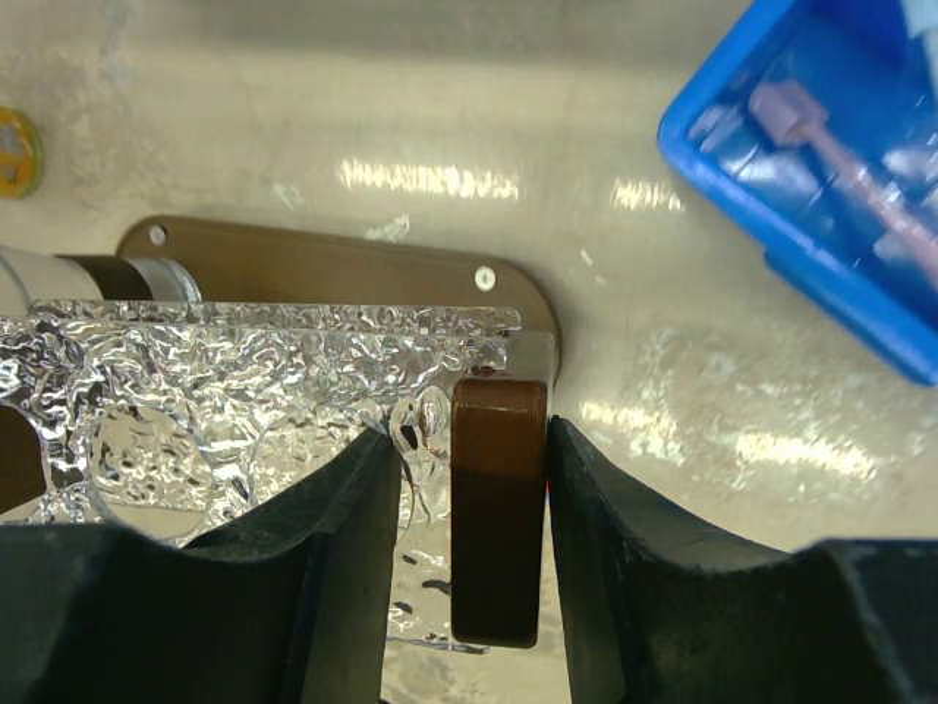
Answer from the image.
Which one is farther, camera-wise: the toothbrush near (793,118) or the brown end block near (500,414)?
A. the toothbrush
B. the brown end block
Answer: A.
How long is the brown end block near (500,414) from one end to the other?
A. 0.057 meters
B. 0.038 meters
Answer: A.
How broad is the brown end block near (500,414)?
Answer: 0.018 meters
